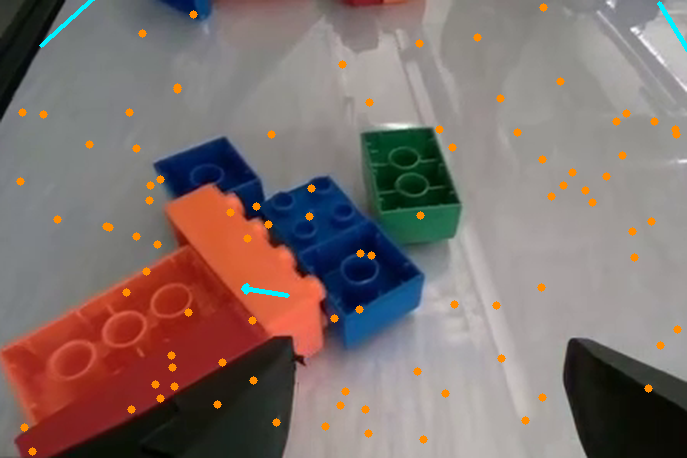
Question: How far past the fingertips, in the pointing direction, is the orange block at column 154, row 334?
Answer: 4.2 centimetres

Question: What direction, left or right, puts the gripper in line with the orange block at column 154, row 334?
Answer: left

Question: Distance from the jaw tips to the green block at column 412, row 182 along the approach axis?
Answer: 10.3 centimetres

